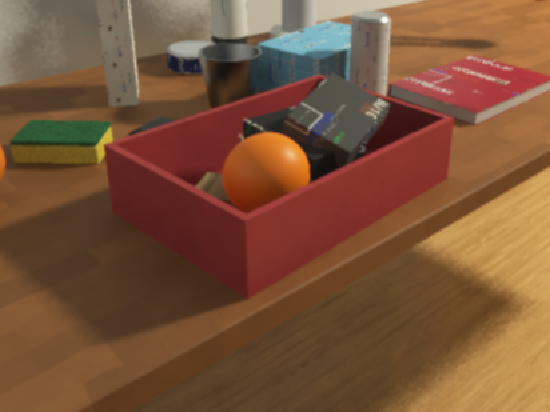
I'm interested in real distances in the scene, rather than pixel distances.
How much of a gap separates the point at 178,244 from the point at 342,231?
149 mm

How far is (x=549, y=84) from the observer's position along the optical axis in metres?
0.980

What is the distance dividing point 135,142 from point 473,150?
406 mm

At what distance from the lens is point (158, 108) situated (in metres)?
0.925

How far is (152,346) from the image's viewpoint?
512 mm

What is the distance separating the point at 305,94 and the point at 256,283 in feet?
1.064

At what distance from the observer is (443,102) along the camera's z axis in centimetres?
89.2

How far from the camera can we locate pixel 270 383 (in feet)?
4.589

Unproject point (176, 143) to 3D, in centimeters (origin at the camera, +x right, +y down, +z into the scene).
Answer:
(-10.0, -6.6, 69.5)

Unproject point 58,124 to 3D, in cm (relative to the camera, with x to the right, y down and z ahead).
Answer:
(-25.2, -9.7, 80.4)

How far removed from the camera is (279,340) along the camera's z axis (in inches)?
59.39

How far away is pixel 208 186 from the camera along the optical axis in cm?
65.7

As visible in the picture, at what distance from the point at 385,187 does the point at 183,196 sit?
0.199 m

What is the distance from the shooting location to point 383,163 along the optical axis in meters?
0.629

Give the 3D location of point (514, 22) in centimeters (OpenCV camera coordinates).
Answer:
(51.9, -40.0, 136.3)

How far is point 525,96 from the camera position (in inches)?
36.96

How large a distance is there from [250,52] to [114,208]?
1.142 ft
